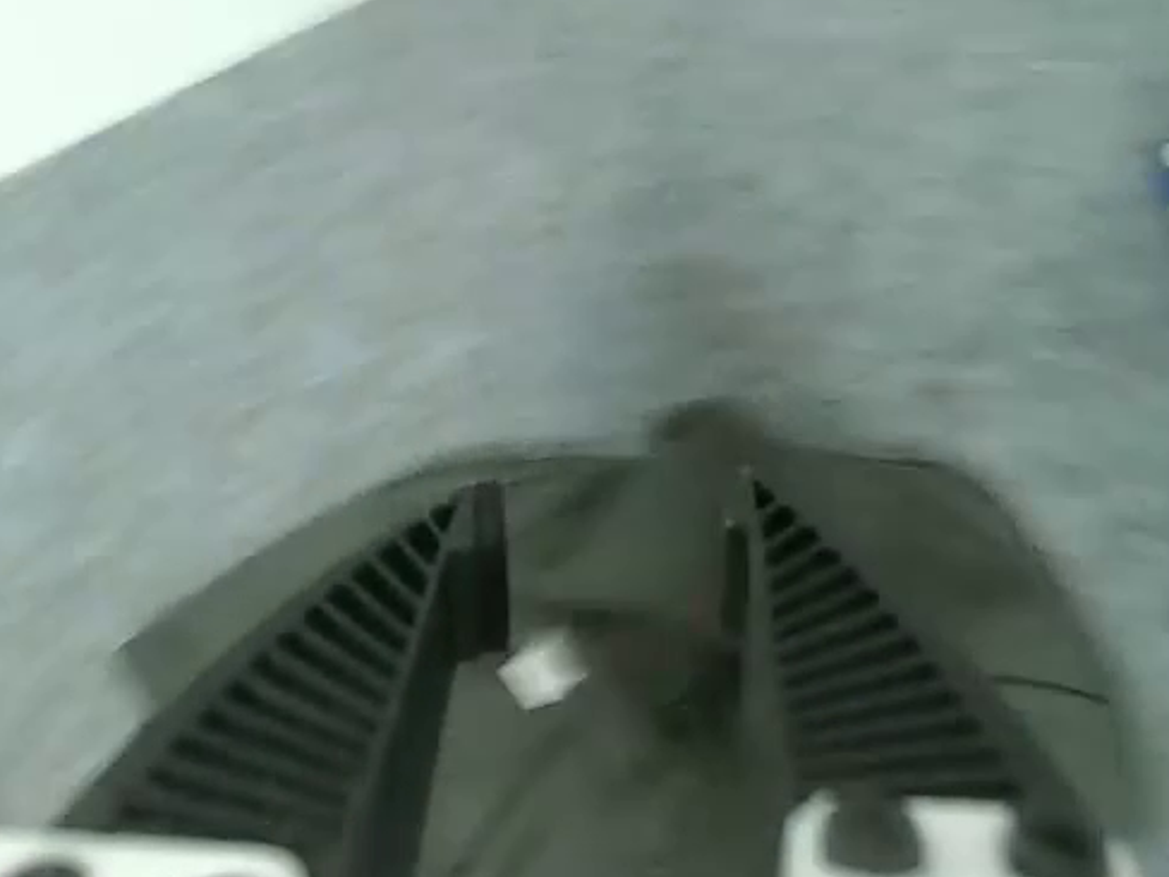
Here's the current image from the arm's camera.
Please report the distance between the lens and the white tag located at (537, 672).
[A] 0.71 metres [B] 0.34 metres
[B]
Does the white tag located at (537, 672) surpass 0.04 metres in width?
[A] Yes [B] No
[B]
